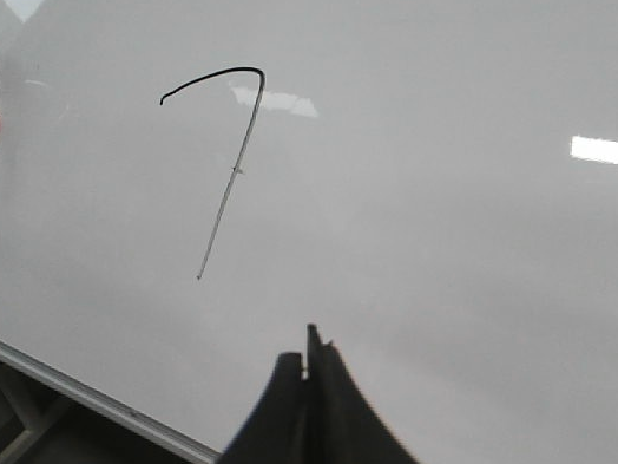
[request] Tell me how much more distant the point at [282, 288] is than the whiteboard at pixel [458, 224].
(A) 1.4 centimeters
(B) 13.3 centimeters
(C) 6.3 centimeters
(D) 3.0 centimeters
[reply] (C)
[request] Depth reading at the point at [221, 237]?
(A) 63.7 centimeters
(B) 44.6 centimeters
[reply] (B)
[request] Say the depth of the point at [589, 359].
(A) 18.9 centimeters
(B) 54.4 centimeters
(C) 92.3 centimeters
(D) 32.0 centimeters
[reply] (D)
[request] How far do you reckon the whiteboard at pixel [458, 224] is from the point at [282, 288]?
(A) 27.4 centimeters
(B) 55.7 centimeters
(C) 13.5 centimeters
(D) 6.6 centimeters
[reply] (C)
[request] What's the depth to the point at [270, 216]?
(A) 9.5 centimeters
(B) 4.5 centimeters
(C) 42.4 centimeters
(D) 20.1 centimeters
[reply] (C)
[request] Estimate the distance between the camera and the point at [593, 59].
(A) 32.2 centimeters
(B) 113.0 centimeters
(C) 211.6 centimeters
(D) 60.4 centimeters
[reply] (A)
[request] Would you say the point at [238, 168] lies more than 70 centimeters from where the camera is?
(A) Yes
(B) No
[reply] (B)
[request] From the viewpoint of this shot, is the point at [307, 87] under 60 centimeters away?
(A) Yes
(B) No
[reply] (A)
